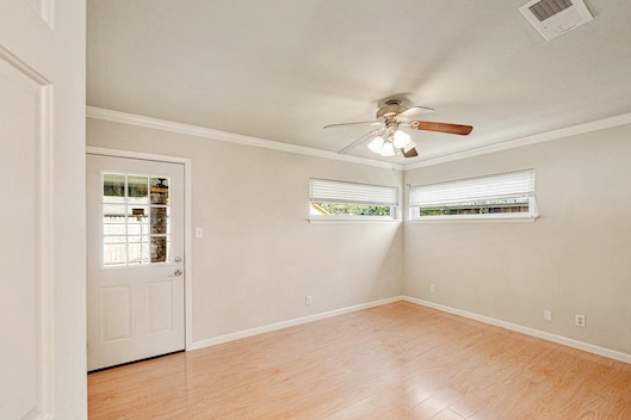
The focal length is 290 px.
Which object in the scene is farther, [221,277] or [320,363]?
[221,277]

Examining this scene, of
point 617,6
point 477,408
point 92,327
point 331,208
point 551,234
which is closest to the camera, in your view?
point 617,6

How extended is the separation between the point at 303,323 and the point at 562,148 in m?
3.71

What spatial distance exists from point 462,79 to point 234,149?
2454 millimetres

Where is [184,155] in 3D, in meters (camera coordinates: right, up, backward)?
(-1.38, 0.56, -3.23)

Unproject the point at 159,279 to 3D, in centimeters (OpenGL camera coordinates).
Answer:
(-158, -72, -305)

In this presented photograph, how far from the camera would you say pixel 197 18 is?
1655 mm

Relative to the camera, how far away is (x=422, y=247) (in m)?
4.66

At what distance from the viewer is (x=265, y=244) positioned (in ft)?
12.1

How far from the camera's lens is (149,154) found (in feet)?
10.0

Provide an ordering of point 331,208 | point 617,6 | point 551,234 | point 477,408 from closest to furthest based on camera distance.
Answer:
point 617,6 < point 477,408 < point 551,234 < point 331,208

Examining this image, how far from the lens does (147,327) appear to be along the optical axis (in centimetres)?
296

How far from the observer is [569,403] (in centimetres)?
203

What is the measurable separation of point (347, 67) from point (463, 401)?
8.55ft

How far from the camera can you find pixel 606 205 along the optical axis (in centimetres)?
282

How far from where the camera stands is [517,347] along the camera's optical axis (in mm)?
2973

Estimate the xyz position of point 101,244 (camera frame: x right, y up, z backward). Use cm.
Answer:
(-196, -33, -281)

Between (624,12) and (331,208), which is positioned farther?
(331,208)

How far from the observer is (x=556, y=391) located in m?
2.18

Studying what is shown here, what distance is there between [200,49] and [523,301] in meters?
4.14

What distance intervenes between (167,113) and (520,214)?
4.11 m

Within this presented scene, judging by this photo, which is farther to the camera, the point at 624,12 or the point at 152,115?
the point at 152,115

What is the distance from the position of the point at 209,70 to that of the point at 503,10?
72.1 inches
